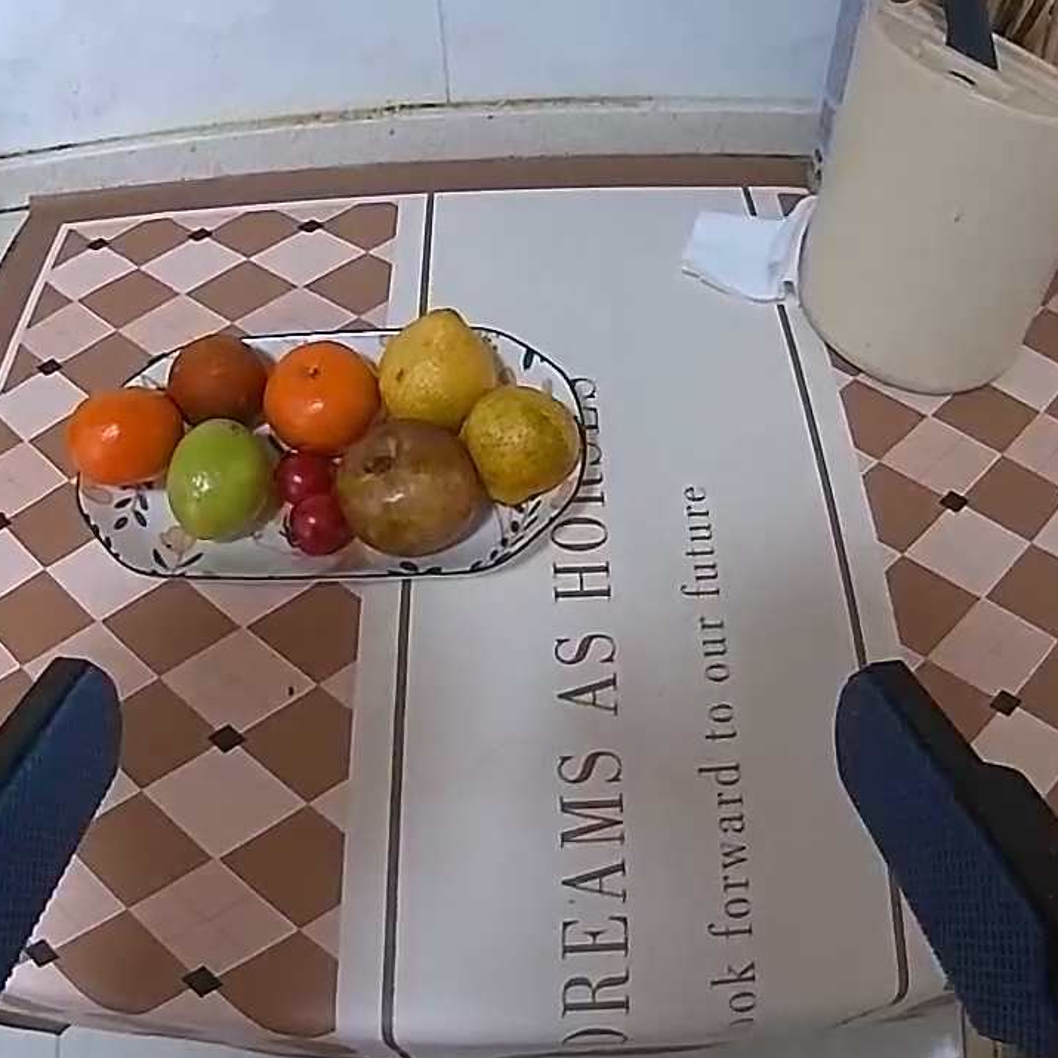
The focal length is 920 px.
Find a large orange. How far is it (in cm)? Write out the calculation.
Location: (320, 391)
Endpoints: (280, 438), (361, 356)
Size in the image = sqrt((361 - 280)^2 + (438 - 356)^2) = 115 px
Real size: about 6.0 cm
Depth = focal length * real size / size in the image = 920 * 6.0 / 115 = 48.0 cm
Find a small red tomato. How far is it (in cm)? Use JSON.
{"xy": [320, 531], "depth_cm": 43.9}
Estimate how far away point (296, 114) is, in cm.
63.2
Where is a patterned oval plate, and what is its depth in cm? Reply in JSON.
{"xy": [130, 526], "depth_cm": 46.2}
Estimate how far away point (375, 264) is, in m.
0.59
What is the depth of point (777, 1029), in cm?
31.2
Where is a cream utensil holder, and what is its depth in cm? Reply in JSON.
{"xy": [962, 170], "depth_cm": 38.6}
